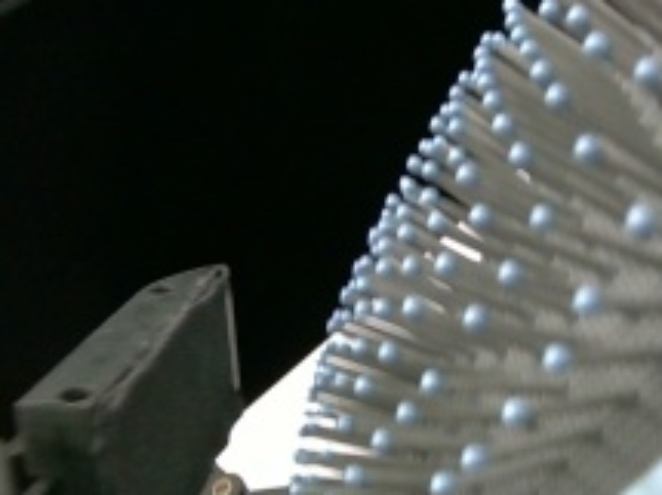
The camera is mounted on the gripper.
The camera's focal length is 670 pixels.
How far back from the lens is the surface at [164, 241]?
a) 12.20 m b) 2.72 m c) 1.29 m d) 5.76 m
c
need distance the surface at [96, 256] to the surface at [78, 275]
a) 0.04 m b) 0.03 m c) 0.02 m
a
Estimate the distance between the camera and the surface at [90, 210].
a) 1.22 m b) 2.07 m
a
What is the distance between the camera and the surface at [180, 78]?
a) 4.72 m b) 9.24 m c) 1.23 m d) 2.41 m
c
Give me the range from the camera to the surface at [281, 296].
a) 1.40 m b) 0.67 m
a
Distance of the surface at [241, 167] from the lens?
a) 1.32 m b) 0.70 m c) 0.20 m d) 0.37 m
a
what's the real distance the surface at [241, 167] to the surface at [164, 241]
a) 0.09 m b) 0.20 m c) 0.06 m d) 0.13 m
b
